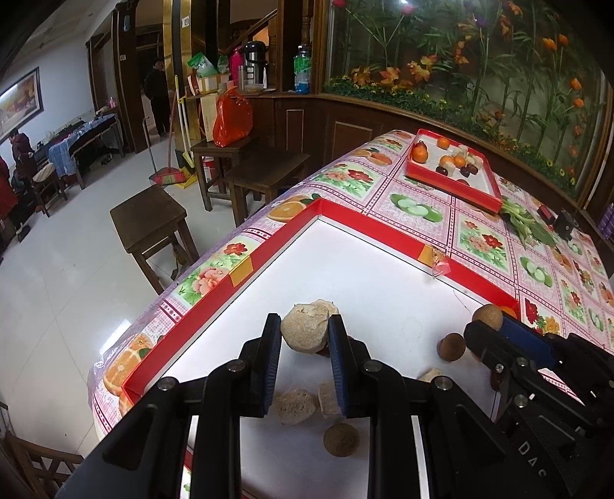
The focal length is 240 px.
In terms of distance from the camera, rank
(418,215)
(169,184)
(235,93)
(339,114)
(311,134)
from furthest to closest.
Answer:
1. (169,184)
2. (311,134)
3. (339,114)
4. (235,93)
5. (418,215)

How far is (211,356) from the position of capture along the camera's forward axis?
0.486 ft

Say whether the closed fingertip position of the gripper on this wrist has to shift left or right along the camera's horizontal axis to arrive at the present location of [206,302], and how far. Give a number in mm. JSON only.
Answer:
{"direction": "left", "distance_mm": 68}

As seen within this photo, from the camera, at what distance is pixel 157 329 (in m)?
0.15

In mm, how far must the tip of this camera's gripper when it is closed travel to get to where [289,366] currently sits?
42

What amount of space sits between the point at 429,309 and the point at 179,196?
1.80 m

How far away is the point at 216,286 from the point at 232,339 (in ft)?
0.13

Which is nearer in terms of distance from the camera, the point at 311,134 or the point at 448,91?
the point at 448,91

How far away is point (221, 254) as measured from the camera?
8.45 inches

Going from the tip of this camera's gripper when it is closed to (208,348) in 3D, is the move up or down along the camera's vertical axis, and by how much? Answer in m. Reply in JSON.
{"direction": "down", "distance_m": 0.029}

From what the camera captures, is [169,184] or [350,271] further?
[169,184]

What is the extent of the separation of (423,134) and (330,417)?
0.64 meters

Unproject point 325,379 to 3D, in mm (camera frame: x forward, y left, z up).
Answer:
(143, -14, -79)

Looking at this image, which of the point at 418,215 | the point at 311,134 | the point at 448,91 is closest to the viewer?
the point at 418,215

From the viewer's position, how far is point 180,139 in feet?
5.02

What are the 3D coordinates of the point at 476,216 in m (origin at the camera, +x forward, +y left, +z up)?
(0.304, -0.277, 0.070)

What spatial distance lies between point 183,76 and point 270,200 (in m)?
1.32

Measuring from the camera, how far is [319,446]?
4.39 inches

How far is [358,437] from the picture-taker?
0.11 metres

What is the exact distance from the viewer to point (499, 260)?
0.24 metres

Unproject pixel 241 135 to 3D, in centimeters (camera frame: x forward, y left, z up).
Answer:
(113.8, 34.5, 67.9)

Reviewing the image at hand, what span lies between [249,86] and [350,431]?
1.57m

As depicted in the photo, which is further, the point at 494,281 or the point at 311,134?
the point at 311,134

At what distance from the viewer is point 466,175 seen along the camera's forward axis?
38.3cm

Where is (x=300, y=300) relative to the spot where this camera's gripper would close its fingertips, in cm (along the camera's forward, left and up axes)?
(5.5, 0.3, 0.3)

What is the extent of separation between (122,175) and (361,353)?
2.91 m

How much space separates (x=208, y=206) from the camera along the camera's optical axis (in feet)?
4.62
